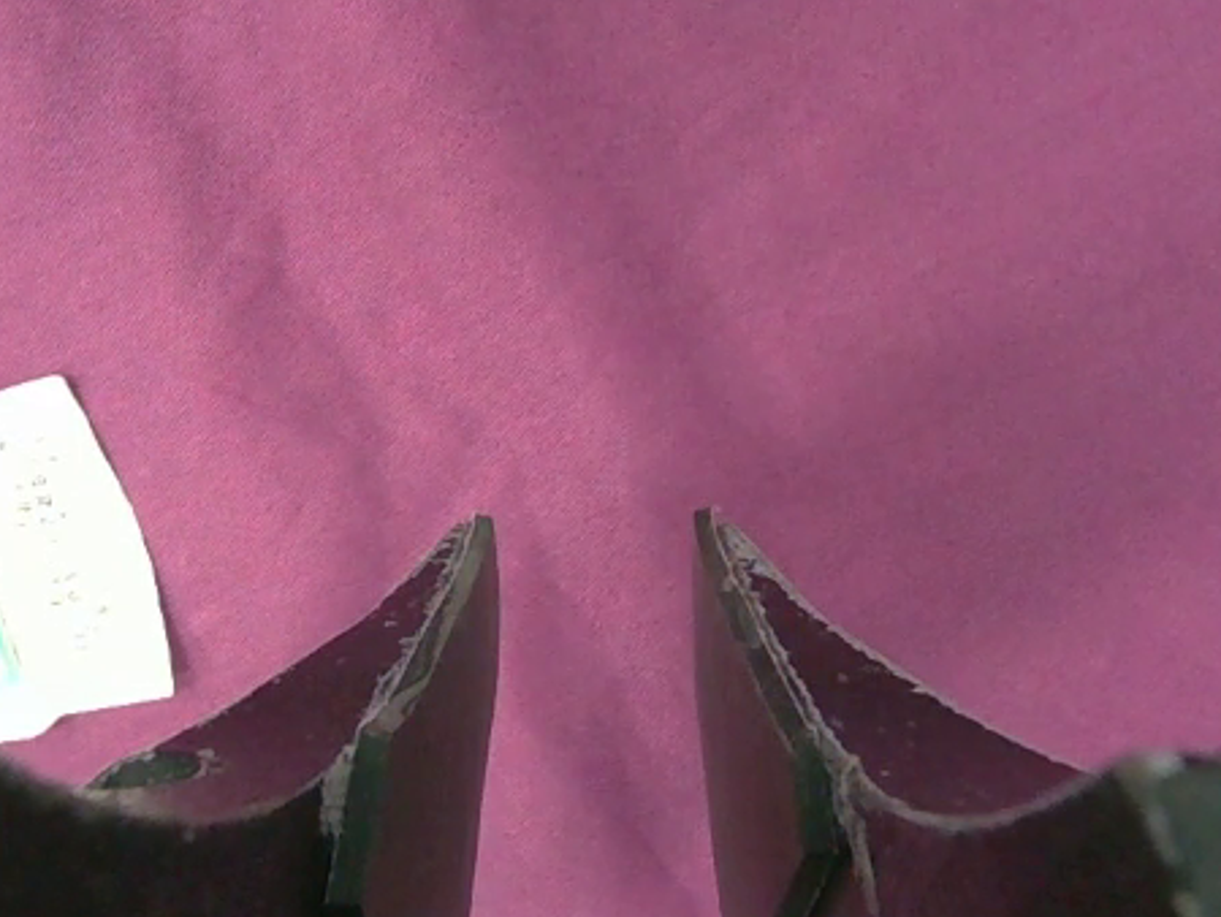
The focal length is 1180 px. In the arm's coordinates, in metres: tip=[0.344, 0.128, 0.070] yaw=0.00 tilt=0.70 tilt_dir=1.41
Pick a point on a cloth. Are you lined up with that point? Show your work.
Cloth: at (1037, 172)
Where the gripper would land if lowered straight down: (550, 443)
Offset right in the image ≈ 0.087 m
Offset up in the image ≈ 0.047 m
Image right, in the arm's axes = (cos(yaw), sin(yaw)) = (cos(0.00), sin(0.00)) = (1.000, 0.000)
Image up, in the arm's axes = (-sin(yaw), cos(yaw)) = (0.000, 1.000)
Move = offset right × image right + offset up × image up = 0.087 × (1.000, 0.000) + 0.047 × (0.000, 1.000) = (0.087, 0.047) m
Target = tip + move = (0.344, 0.128) + (0.087, 0.047) = (0.431, 0.175) m
Distance to move = √(0.087² + 0.047²) = 0.099 m
Lined up (within 0.02 m)? 0.099 ≥ 0.02, so no
